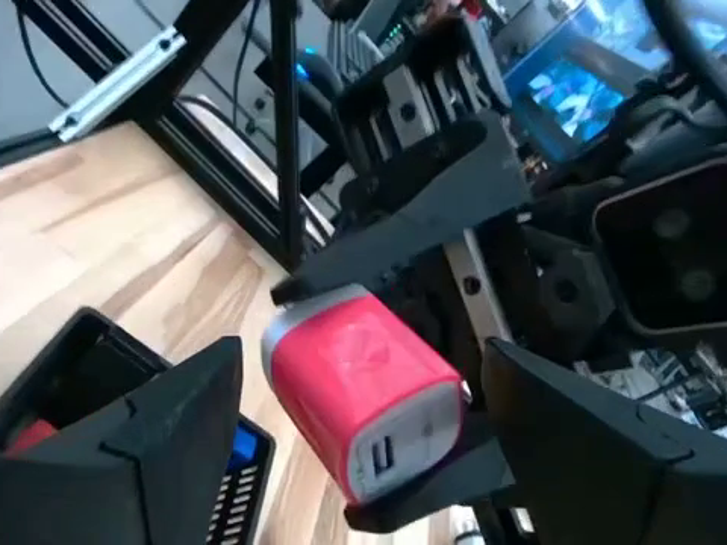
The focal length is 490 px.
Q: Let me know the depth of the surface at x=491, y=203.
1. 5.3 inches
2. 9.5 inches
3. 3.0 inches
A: 1
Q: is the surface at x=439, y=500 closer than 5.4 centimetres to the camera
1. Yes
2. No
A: 2
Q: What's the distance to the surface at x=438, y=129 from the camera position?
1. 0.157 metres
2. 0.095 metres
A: 1
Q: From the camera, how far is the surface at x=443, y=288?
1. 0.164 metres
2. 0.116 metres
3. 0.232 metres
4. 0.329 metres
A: 1
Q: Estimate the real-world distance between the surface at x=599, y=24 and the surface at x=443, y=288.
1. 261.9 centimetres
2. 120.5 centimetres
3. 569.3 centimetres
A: 2
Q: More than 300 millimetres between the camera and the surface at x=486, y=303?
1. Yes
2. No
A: 2
